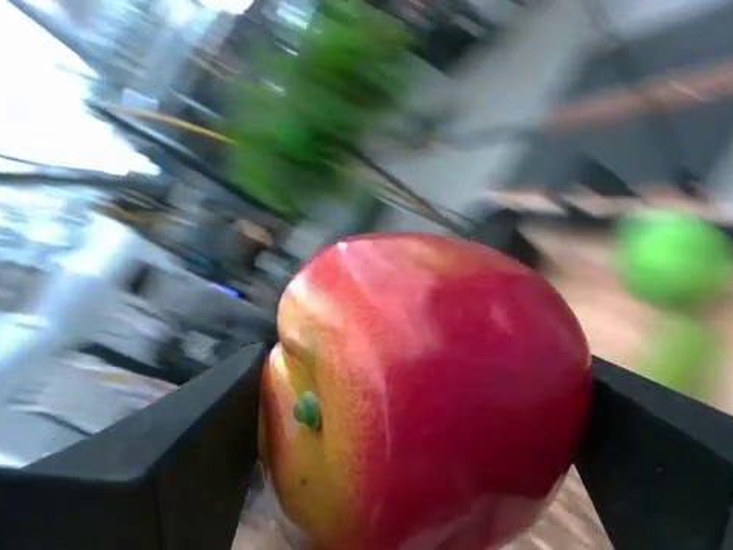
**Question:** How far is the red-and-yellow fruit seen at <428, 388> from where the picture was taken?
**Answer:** Approx. 72 millimeters.

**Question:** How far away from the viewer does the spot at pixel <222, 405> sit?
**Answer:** Approx. 76 millimeters.

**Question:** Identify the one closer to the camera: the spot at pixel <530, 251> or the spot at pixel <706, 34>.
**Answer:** The spot at pixel <530, 251>.

